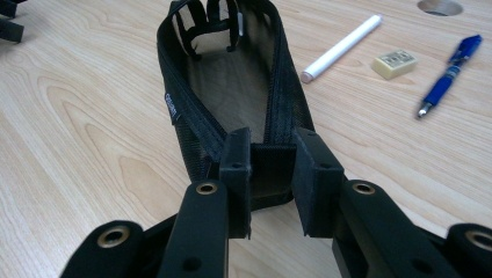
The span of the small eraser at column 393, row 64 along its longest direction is 0.04 m.
